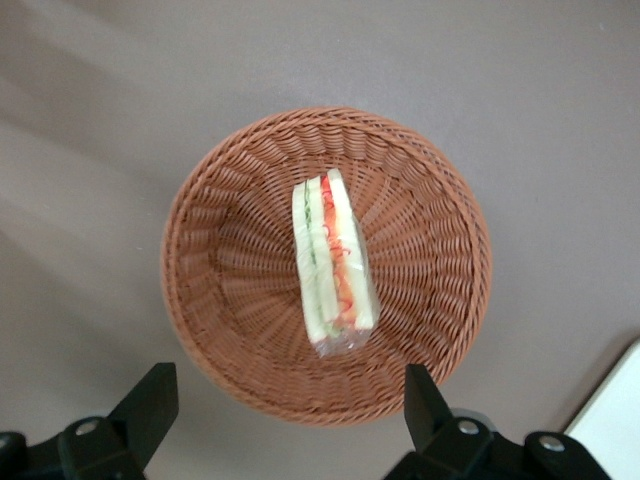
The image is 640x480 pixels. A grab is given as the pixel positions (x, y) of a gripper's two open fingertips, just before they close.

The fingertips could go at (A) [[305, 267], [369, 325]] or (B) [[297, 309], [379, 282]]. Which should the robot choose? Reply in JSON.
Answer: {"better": "B", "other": "finger_hits_object"}

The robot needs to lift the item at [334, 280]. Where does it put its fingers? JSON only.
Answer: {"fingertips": [[287, 304], [386, 272]]}

